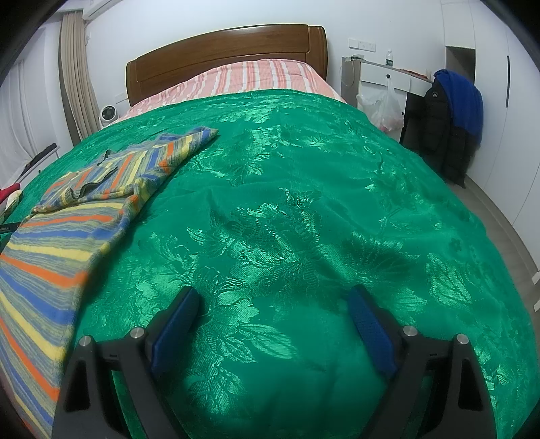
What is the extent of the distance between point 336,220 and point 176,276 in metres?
0.10

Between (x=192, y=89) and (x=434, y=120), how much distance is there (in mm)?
1705

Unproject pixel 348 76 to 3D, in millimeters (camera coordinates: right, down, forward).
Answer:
(571, -1181, 1163)

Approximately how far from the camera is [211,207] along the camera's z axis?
151 millimetres

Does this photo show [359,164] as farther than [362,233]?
Yes

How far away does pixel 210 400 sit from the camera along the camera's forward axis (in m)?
0.06

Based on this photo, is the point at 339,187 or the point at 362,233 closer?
the point at 362,233

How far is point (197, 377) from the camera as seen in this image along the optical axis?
0.07 meters

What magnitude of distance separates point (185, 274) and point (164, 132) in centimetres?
39.5

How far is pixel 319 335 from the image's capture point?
0.278 feet

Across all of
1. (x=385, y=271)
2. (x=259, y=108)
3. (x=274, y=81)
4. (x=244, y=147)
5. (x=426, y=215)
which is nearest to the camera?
(x=385, y=271)

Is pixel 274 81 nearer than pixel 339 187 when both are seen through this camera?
No

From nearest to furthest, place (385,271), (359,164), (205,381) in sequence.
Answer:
(205,381)
(385,271)
(359,164)

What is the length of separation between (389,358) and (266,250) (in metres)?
0.09

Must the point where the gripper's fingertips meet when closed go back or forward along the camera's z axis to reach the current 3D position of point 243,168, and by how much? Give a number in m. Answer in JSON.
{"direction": "forward", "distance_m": 0.057}

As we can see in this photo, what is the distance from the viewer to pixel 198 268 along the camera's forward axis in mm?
113

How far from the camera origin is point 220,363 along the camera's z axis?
7.6 cm

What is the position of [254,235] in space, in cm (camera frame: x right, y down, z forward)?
(-1.1, 0.2, 12.7)

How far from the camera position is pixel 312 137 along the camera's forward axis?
232 millimetres

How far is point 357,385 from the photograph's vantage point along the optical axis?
66 mm

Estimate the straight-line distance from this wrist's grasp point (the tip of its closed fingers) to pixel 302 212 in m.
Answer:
0.05

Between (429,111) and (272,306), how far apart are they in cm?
163.3

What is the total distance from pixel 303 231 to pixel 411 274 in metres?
0.07

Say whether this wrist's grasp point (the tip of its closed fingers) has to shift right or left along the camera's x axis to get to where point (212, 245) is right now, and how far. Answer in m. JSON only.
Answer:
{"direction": "left", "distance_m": 0.039}

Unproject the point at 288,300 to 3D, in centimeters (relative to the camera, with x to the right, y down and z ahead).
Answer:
(0.8, 3.3, 9.8)

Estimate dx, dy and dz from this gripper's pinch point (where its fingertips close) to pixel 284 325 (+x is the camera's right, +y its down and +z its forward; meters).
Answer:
(0.004, 0.006, -0.040)

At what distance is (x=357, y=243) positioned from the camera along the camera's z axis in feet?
0.36
